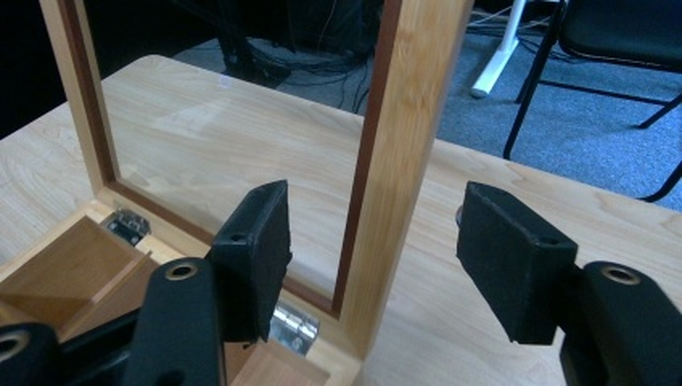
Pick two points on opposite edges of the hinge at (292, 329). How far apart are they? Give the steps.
Actual size ≈ 1.9 cm
Edge pixels: (284, 344), (302, 312)
Size in pixels = √((302 - 284)² + (344 - 312)²) = 37 px
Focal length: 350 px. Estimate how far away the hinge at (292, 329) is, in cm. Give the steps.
Distance from the camera = focal length · actual size / size in pixels = 350 · 1.9 / 37 = 18.0 cm
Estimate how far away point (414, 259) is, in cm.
29.0
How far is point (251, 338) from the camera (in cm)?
7.5
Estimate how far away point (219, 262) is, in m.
0.071
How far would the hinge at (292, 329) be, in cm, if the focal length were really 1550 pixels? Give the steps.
Distance from the camera = focal length · actual size / size in pixels = 1550 · 1.9 / 37 = 79.6 cm
